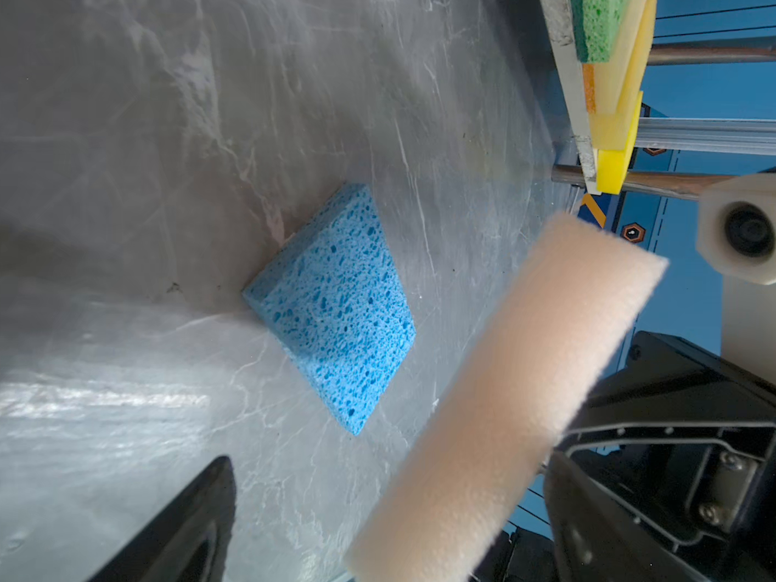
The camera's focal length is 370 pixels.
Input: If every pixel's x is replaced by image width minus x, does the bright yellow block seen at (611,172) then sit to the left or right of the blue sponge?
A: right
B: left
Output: B
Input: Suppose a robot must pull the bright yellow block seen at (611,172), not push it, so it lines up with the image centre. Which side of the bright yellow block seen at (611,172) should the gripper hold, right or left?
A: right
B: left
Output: B
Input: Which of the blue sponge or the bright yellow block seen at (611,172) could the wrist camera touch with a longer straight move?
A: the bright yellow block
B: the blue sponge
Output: A
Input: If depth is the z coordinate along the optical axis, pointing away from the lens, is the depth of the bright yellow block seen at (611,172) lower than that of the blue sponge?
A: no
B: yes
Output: A
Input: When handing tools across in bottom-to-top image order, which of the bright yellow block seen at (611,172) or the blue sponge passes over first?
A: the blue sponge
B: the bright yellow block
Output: A
